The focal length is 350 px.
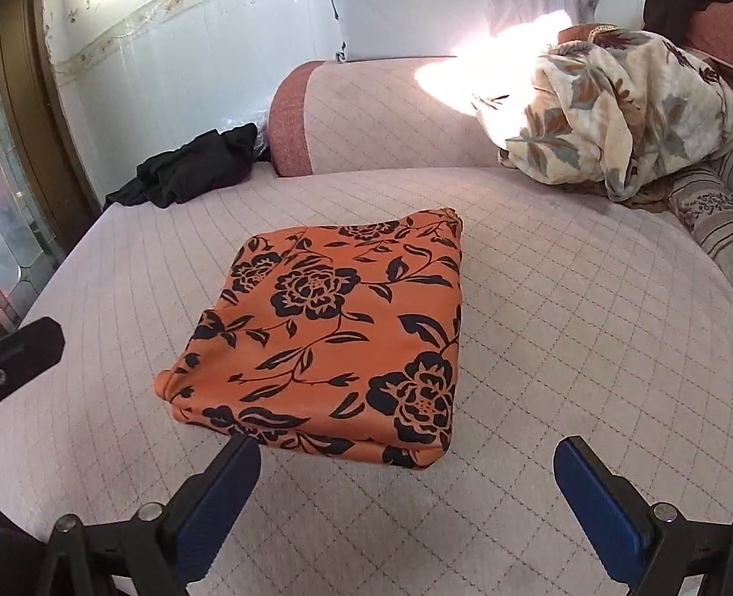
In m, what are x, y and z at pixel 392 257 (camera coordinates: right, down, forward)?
(0.023, -0.035, 0.307)

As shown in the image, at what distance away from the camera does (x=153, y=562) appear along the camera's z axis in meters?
0.048

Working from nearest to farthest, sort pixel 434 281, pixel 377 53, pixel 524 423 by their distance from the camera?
pixel 524 423 < pixel 434 281 < pixel 377 53

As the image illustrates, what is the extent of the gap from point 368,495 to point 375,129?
2.020 feet

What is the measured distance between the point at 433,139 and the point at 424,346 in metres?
0.522

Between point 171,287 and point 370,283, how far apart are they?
282mm

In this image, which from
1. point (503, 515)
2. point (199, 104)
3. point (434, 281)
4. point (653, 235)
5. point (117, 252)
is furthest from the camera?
point (199, 104)

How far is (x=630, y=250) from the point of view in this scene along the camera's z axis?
0.393 m

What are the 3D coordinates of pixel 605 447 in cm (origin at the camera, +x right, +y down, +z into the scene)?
(17.6, 10.9, 20.3)

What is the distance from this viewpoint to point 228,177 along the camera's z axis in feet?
2.165

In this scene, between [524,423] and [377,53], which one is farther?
[377,53]

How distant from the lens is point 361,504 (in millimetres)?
206

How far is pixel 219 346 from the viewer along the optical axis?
0.262 meters

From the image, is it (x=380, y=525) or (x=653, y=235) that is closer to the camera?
(x=380, y=525)

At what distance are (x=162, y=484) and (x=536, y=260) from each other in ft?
1.447

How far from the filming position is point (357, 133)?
2.076 ft

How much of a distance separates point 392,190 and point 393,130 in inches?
6.46

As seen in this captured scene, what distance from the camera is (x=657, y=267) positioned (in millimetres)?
364

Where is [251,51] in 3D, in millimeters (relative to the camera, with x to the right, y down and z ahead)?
(-368, -753, 848)

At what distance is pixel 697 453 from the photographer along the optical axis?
0.572 ft

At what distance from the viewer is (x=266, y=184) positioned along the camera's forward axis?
0.618m

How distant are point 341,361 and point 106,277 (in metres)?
0.474

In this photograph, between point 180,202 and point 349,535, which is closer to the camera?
point 349,535
